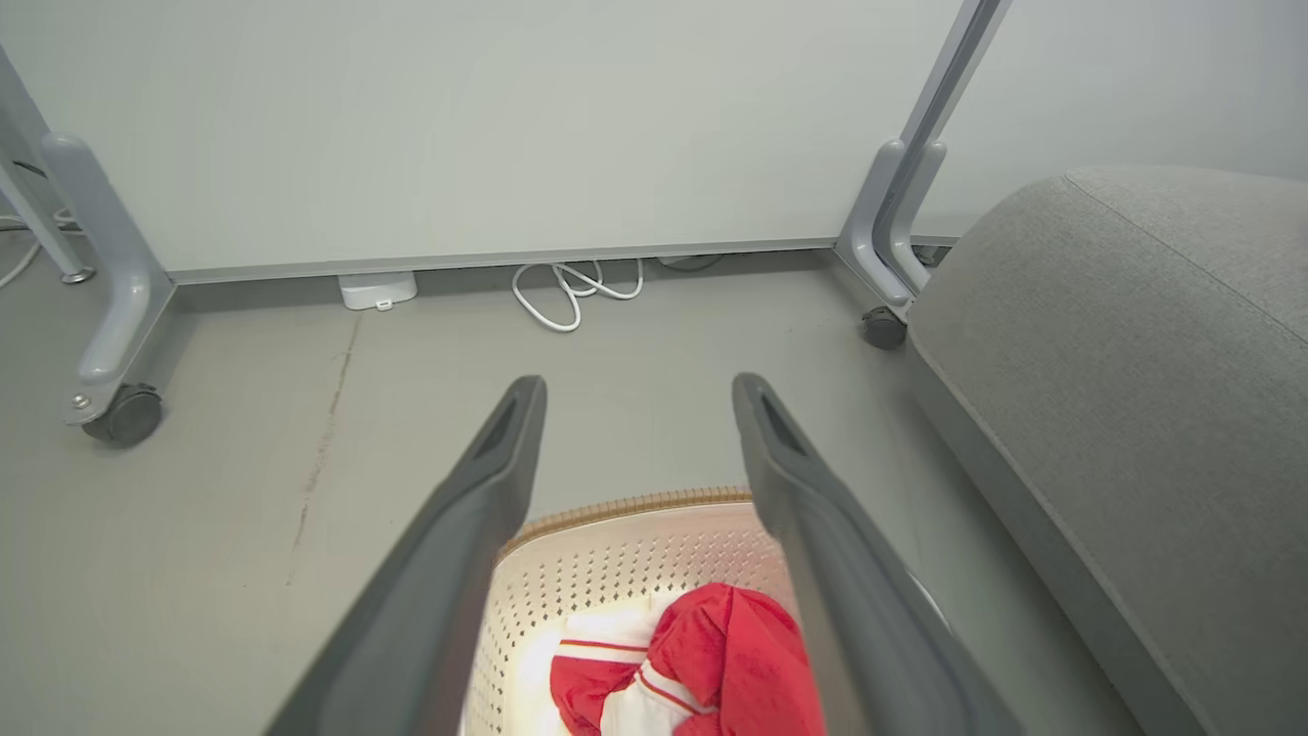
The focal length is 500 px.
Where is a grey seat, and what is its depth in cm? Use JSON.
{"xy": [1110, 315], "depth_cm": 38.5}
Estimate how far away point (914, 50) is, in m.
0.612
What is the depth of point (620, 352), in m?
0.677
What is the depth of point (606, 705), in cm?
35.3
